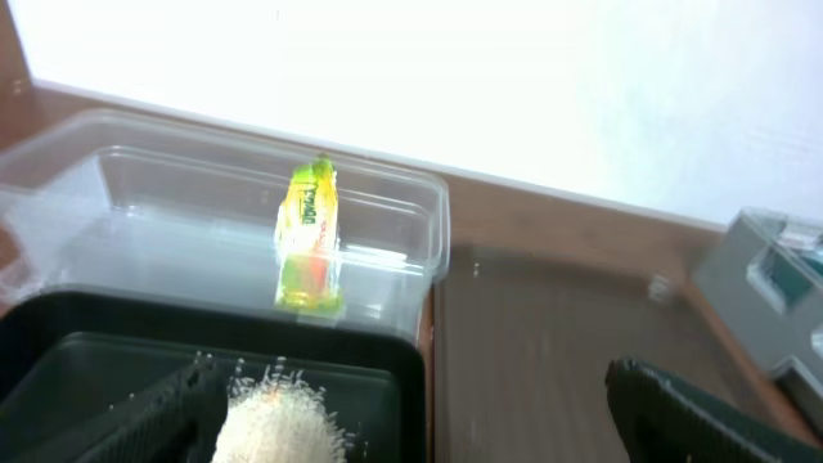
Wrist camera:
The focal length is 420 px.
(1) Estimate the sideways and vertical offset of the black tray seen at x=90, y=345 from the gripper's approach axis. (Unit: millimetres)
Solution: Left: 232 mm, down: 131 mm.
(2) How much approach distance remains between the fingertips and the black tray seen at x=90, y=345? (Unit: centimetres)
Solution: 15.9 cm.
